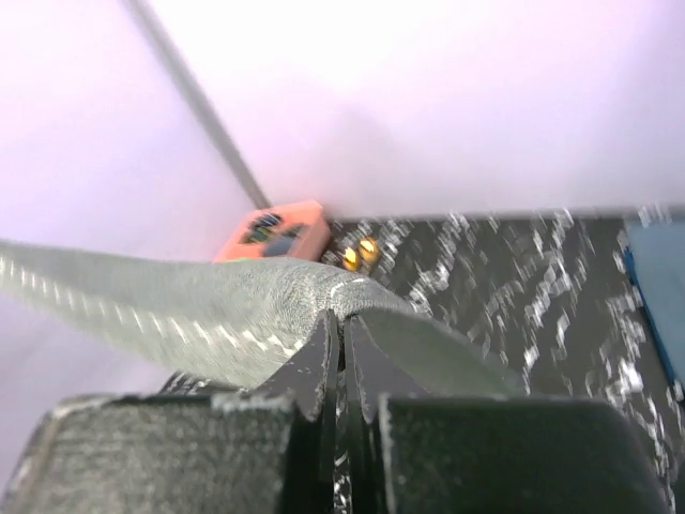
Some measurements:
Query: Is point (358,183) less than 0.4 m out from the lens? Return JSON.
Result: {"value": false}
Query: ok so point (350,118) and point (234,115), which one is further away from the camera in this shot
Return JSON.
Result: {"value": "point (234,115)"}
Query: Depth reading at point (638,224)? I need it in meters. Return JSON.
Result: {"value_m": 0.712}
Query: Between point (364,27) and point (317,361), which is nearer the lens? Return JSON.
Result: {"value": "point (317,361)"}
